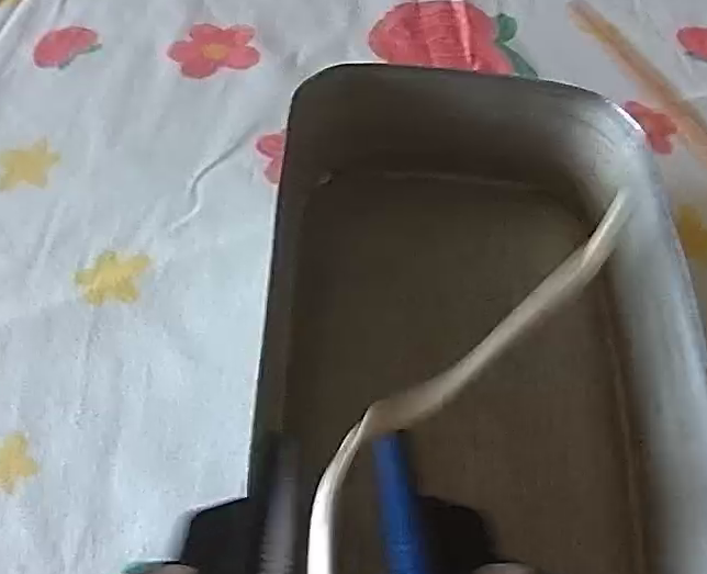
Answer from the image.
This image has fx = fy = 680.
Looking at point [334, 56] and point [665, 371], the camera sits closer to point [665, 371].
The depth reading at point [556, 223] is 26 cm.
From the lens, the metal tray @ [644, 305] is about 21 cm away.
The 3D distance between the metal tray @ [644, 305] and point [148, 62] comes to 24 cm.
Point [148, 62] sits 30 cm from the camera.
